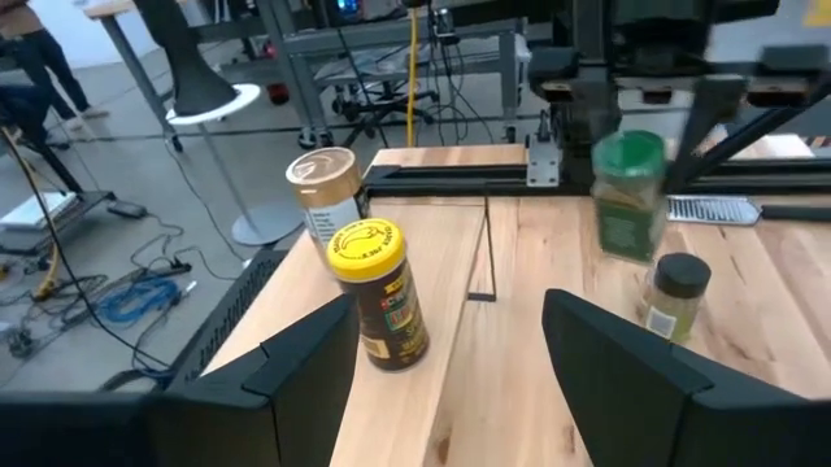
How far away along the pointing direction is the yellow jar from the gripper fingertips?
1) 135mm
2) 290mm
1)
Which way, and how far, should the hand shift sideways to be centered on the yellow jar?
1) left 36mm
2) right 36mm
1)
